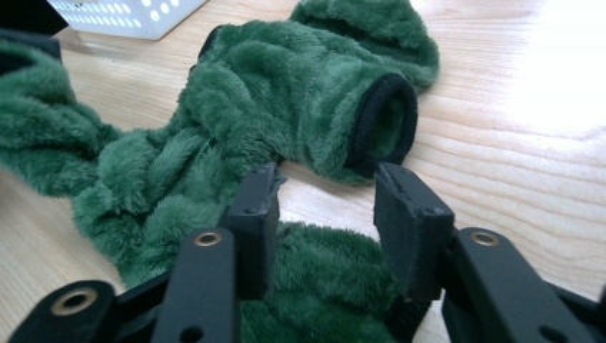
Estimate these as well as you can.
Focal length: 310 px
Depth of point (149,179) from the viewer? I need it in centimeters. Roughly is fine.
18 cm
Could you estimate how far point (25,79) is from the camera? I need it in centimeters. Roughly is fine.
18 cm
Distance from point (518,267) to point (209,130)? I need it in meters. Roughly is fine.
0.17 m
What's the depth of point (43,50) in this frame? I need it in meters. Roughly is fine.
0.19 m
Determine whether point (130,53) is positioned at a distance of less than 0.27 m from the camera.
no
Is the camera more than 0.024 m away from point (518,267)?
yes
